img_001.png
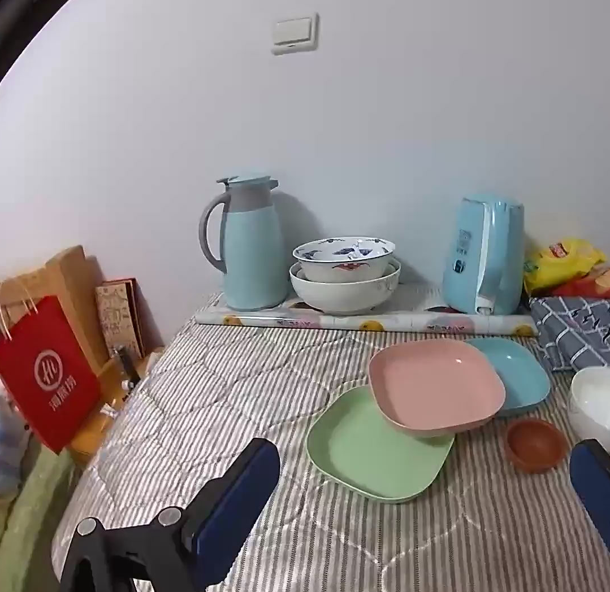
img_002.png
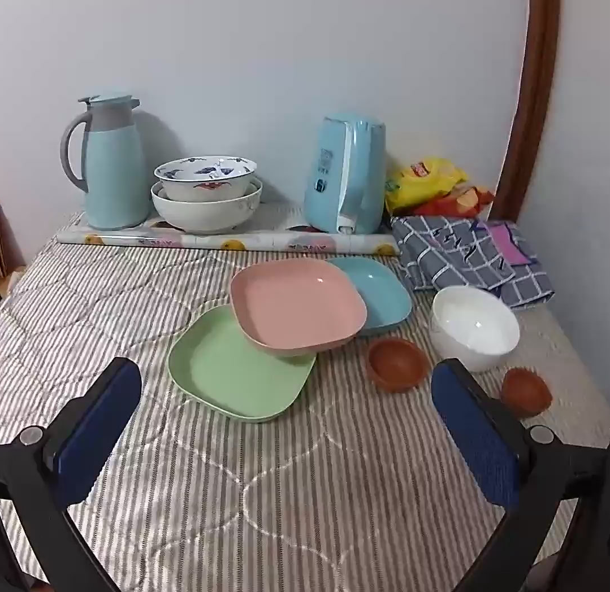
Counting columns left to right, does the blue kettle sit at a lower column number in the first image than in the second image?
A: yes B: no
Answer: B
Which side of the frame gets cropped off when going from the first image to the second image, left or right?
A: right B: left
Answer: B
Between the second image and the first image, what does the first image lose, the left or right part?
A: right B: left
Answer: A
